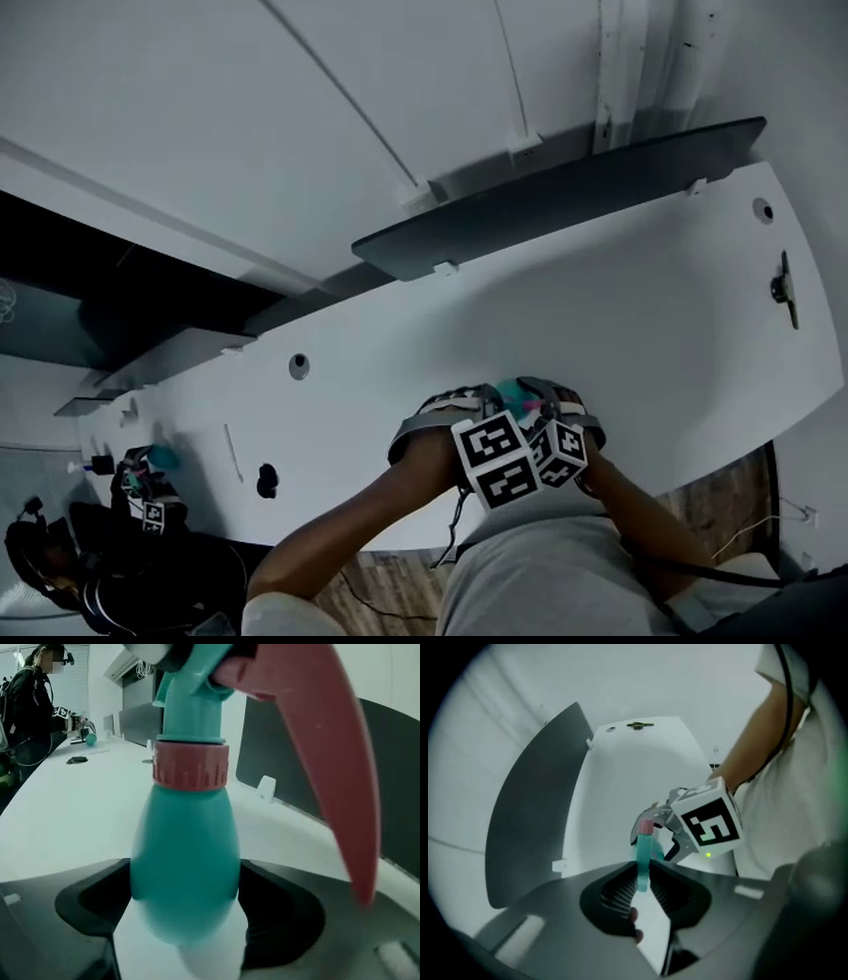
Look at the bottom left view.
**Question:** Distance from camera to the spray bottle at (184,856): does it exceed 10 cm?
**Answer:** No

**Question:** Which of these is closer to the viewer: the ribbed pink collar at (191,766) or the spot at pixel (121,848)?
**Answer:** ribbed pink collar at (191,766)

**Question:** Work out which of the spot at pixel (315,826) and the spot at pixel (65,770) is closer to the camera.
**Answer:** spot at pixel (315,826)

